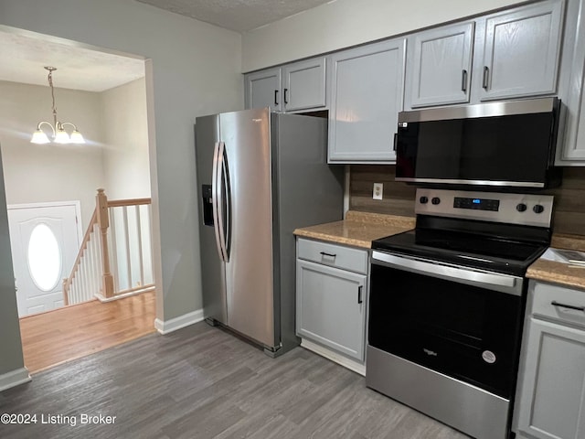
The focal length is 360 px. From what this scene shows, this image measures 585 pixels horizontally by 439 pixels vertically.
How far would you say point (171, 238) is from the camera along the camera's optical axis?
283cm

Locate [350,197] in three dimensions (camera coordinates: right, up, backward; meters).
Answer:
(0.46, 0.18, -2.83)

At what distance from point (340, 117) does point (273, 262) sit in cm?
108

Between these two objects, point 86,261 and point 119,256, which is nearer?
point 86,261

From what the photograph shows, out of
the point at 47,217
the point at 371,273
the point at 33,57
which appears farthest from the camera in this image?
the point at 47,217

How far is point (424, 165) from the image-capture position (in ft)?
6.79

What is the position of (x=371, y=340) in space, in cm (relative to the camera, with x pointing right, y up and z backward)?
(46, -71, -211)

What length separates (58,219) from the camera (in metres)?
5.28

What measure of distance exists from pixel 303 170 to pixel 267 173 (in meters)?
0.29

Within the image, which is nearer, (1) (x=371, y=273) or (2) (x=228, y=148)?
(1) (x=371, y=273)

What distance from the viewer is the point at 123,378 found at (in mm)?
2271

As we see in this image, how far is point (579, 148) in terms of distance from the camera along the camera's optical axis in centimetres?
166

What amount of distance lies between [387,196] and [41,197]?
4.91m

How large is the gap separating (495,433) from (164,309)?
229 centimetres

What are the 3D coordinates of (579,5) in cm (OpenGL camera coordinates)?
(128, 95, -161)

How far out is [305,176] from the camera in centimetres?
250

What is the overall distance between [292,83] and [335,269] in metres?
1.46

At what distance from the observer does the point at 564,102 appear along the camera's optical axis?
167 cm

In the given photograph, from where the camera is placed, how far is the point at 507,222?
202 cm

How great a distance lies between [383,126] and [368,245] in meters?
0.77

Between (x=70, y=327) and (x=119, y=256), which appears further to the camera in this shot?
(x=119, y=256)

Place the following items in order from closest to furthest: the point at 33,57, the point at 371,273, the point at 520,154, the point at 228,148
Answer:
the point at 520,154 < the point at 371,273 < the point at 228,148 < the point at 33,57

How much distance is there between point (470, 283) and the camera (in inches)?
65.9
